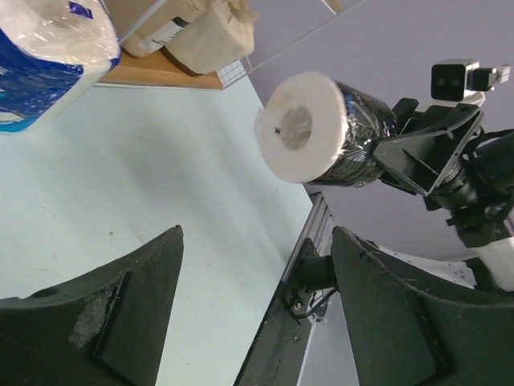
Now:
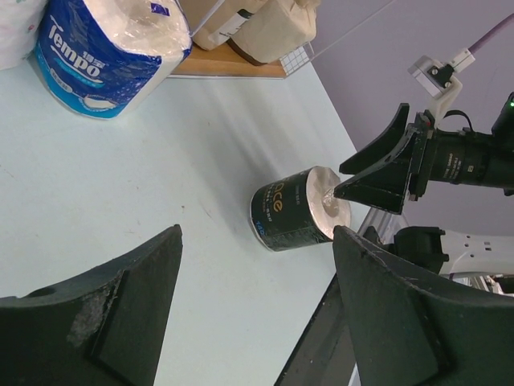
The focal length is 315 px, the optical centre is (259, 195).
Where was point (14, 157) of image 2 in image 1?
out of view
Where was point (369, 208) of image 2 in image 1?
[306, 220]
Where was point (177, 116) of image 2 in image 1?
[103, 129]
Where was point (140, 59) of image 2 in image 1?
[56, 67]
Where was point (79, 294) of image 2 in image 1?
on the gripper
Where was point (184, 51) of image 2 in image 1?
[111, 61]
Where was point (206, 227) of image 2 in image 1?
hidden
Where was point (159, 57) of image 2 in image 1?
[80, 66]
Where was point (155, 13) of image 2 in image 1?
[74, 14]
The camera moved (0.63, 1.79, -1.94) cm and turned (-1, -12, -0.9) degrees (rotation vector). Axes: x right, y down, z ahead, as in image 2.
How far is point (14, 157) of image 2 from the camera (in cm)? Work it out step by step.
Match in image 1: out of view, so can't triangulate
Depth ≈ 26.3 cm
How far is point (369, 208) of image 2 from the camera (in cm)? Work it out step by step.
Match in image 1: (306, 220)
Lens distortion: small
Corrected for the turn = (306, 220) rotated by (1, 12, 0.9) degrees = (376, 217)
Shift in y = 217 − 208 = 9 px, too small to triangulate
Depth ≈ 73.6 cm
